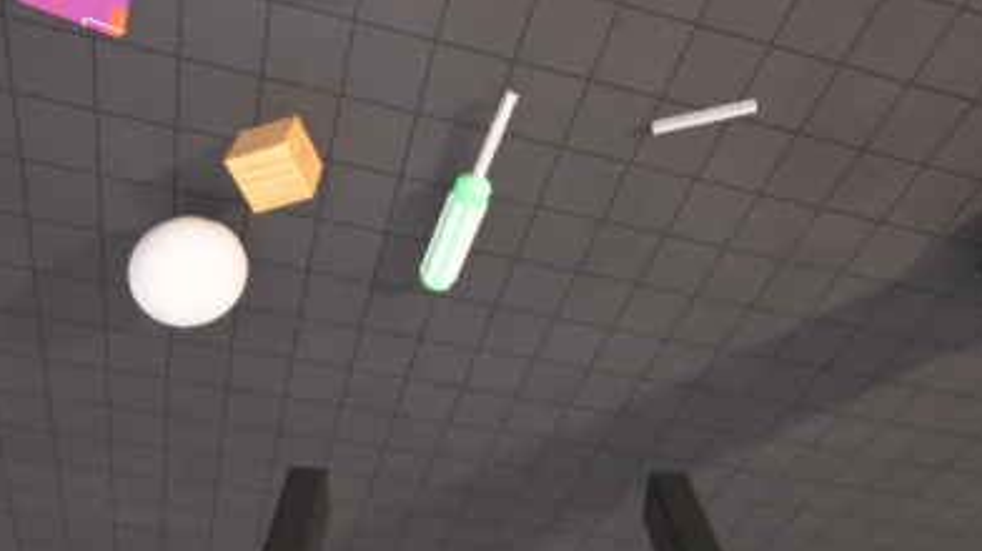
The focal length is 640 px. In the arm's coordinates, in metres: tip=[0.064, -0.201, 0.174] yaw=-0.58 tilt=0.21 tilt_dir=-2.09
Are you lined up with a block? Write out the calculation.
Block: at (274, 164)
Going straight down, the gripper lands at: (465, 146)
Offset right in the image ≈ -0.068 m
Offset up in the image ≈ 0.005 m, after correcting for the viewing angle (in raw pixels, the point is below the landing spot)
Image right, in the arm's axes = (cos(yaw), sin(yaw)) = (cos(-0.58), sin(-0.58)) = (0.836, -0.548)
Image up, in the arm's axes = (-sin(yaw), cos(yaw)) = (0.548, 0.836)
Move = offset right × image right + offset up × image up = -0.068 × (0.836, -0.548) + 0.005 × (0.548, 0.836) = (-0.054, 0.041) m
New position = tip + move = (0.064, -0.201) + (-0.054, 0.041) = (0.010, -0.160) m
Length of the move = √((-0.054)² + 0.041²) = 0.068 m
Lined up (within 0.02 m)? 0.068 ≥ 0.02, so no
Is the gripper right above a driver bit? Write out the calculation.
Driver bit: at (705, 116)
Going straight down, the gripper lands at: (465, 146)
Offset right in the image ≈ 0.088 m
Offset up in the image ≈ 0.016 m
Image right, in the arm's axes = (cos(yaw), sin(yaw)) = (cos(-0.58), sin(-0.58)) = (0.836, -0.548)
Image up, in the arm's axes = (-sin(yaw), cos(yaw)) = (0.548, 0.836)
Move = offset right × image right + offset up × image up = 0.088 × (0.836, -0.548) + 0.016 × (0.548, 0.836) = (0.082, -0.035) m
New position = tip + move = (0.064, -0.201) + (0.082, -0.035) = (0.146, -0.236) m
Length of the move = √(0.082² + (-0.035)²) = 0.089 m
Lined up (within 0.02 m)? 0.089 ≥ 0.02, so no
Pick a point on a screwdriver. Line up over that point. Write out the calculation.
Screwdriver: at (464, 209)
Going straight down, the gripper lands at: (465, 146)
Offset right in the image ≈ 0.000 m
Offset up in the image ≈ -0.020 m
Image right, in the arm's axes = (cos(yaw), sin(yaw)) = (cos(-0.58), sin(-0.58)) = (0.836, -0.548)
Image up, in the arm's axes = (-sin(yaw), cos(yaw)) = (0.548, 0.836)
Move = offset right × image right + offset up × image up = 0.000 × (0.836, -0.548) + (-0.020) × (0.548, 0.836) = (-0.011, -0.017) m
New position = tip + move = (0.064, -0.201) + (-0.011, -0.017) = (0.053, -0.218) m
Length of the move = √((-0.011)² + (-0.017)²) = 0.02025 m
Lined up already (within 0.02 m)? 0.02025 ≥ 0.02, so no
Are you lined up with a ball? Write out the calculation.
Ball: at (186, 271)
Going straight down, the gripper lands at: (465, 146)
Offset right in the image ≈ -0.101 m
Offset up in the image ≈ -0.032 m
Image right, in the arm's axes = (cos(yaw), sin(yaw)) = (cos(-0.58), sin(-0.58)) = (0.836, -0.548)
Image up, in the arm's axes = (-sin(yaw), cos(yaw)) = (0.548, 0.836)
Move = offset right × image right + offset up × image up = -0.101 × (0.836, -0.548) + (-0.032) × (0.548, 0.836) = (-0.102, 0.029) m
New position = tip + move = (0.064, -0.201) + (-0.102, 0.029) = (-0.038, -0.172) m
Length of the move = √((-0.102)² + 0.029²) = 0.106 m
Lined up (within 0.02 m)? 0.106 ≥ 0.02, so no
